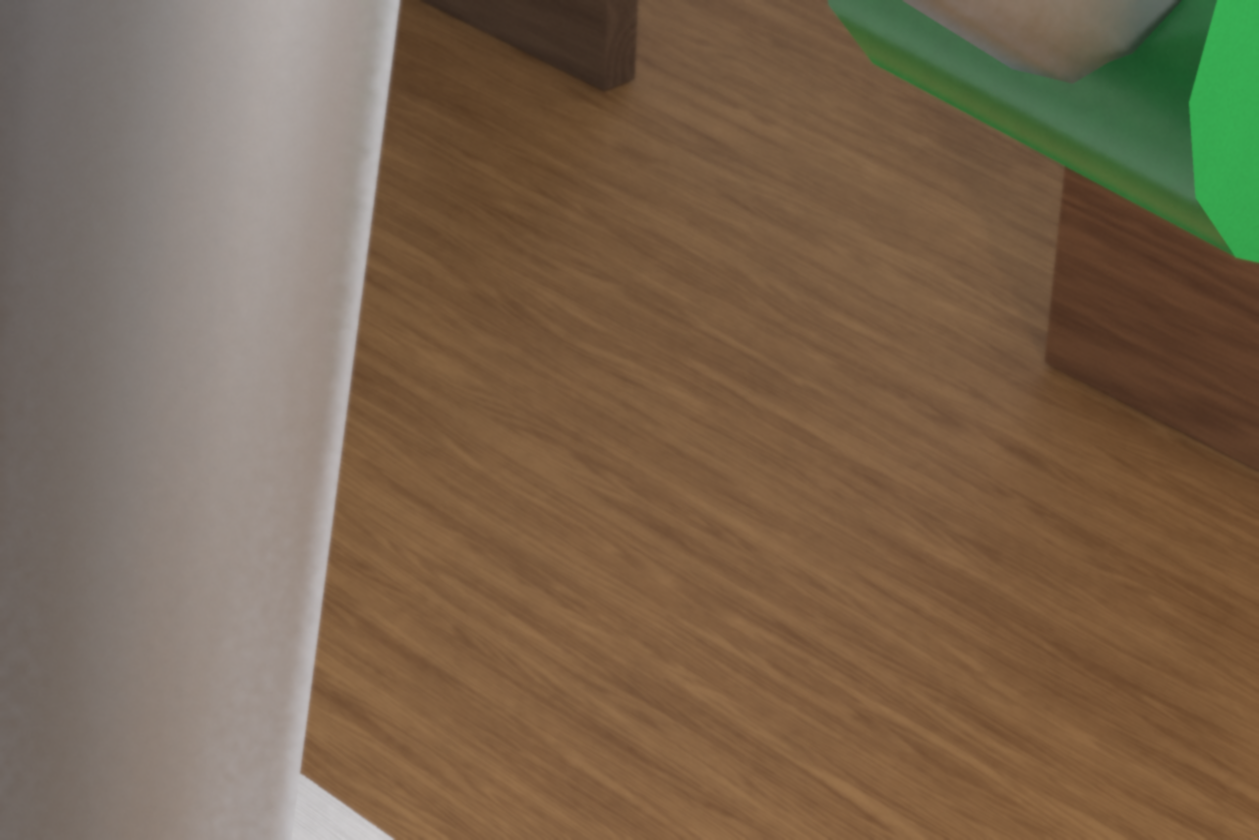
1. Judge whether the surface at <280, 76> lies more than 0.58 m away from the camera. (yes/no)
No.
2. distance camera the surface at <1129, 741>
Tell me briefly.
2.4 m from the camera.
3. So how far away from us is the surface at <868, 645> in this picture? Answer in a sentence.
It's about 2.4 m away.
